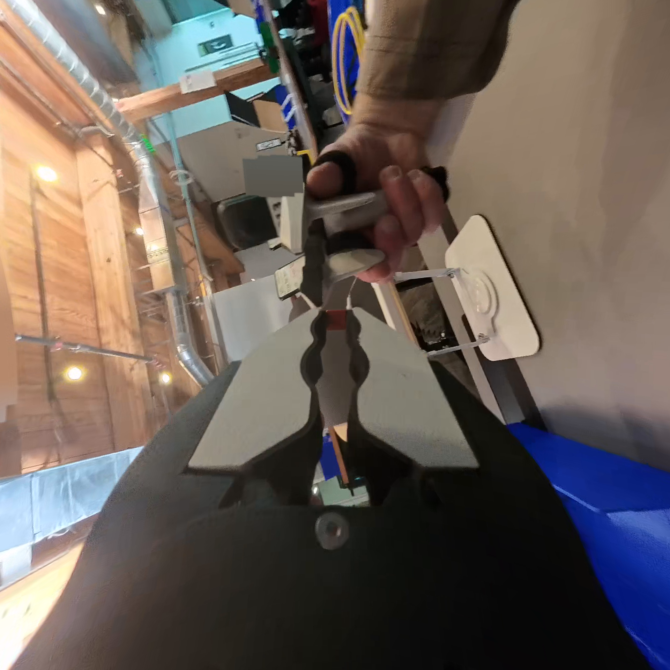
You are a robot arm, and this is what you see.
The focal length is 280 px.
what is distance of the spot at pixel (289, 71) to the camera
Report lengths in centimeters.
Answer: 217.6 centimeters
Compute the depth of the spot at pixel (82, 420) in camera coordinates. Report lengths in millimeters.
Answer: 2612 millimeters
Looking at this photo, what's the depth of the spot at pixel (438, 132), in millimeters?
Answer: 462 millimeters
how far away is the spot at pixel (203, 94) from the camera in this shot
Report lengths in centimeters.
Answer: 366.8 centimeters
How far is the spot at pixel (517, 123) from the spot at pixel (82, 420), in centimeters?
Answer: 358.4 centimeters
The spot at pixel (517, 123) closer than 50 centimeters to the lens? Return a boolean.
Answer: true
